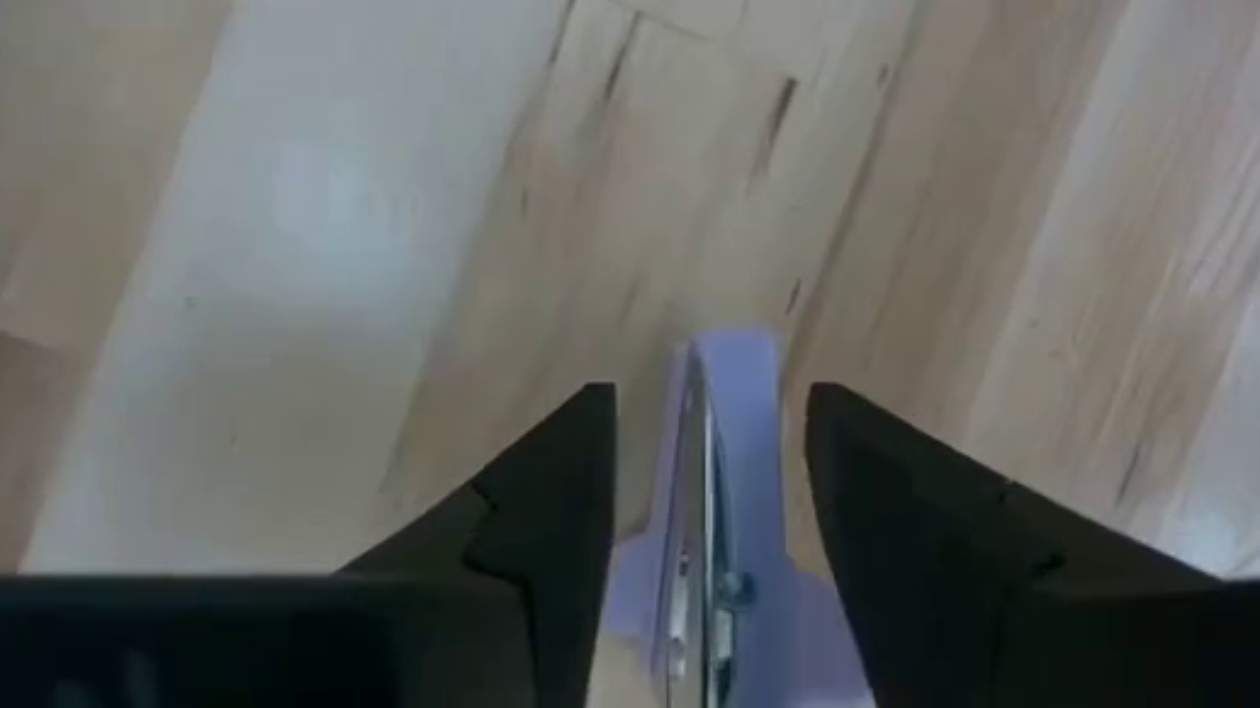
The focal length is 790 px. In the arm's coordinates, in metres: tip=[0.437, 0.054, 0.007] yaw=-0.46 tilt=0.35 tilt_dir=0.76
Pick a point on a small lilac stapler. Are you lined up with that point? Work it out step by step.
Small lilac stapler: pixel (711, 470)
Spot straight below the gripper: (717, 415)
Gap right in the image ~ -0.002 m
Gap up in the image ~ -0.007 m
Image right, in the arm's axes = (cos(yaw), sin(yaw)) = (cos(-0.46), sin(-0.46)) = (0.896, -0.444)
Image up, in the arm's axes = (-sin(yaw), cos(yaw)) = (0.444, 0.896)
Move = gap right * image right + gap up * image up = -0.002 * (0.896, -0.444) + (-0.007) * (0.444, 0.896) = (-0.005, -0.005) m
Target = tip + move = (0.437, 0.054) + (-0.005, -0.005) = (0.432, 0.049) m
Distance to move = sqrt((-0.005)**2 + (-0.005)**2) = 0.007 m
Lined up (within 0.02 m)? 0.007 < 0.02, so yes
